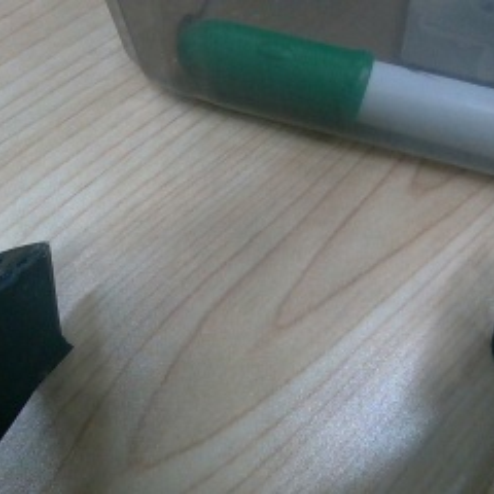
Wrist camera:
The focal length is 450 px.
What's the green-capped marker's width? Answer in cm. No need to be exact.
2
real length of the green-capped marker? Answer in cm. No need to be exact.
5
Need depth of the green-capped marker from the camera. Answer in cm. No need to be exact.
11
